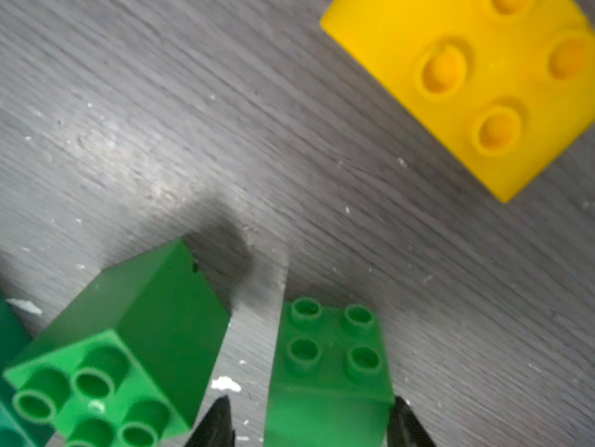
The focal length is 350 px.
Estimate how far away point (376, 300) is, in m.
0.112
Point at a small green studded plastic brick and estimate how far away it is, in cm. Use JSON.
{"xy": [323, 401], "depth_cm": 8.7}
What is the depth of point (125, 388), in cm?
7.9
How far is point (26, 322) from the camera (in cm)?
12.2
